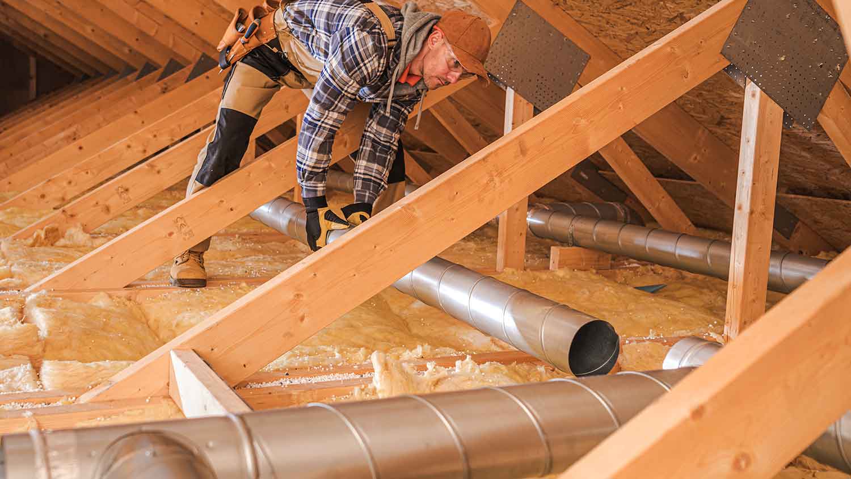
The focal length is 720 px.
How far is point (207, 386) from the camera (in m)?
1.482
